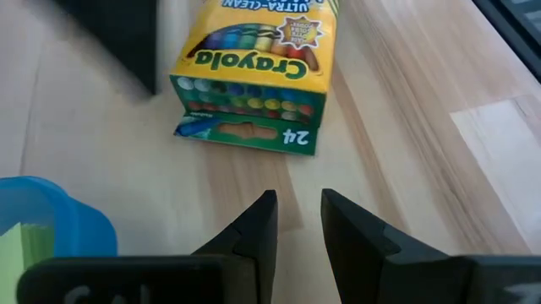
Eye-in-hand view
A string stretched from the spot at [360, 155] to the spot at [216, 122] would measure 7.0 centimeters.
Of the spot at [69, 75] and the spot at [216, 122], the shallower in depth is the spot at [216, 122].
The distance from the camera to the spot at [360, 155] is 12.8 centimeters.
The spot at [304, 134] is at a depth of 12.6 centimeters.
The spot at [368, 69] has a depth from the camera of 14.8 centimeters.
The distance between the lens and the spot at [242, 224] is 7.5 centimeters.
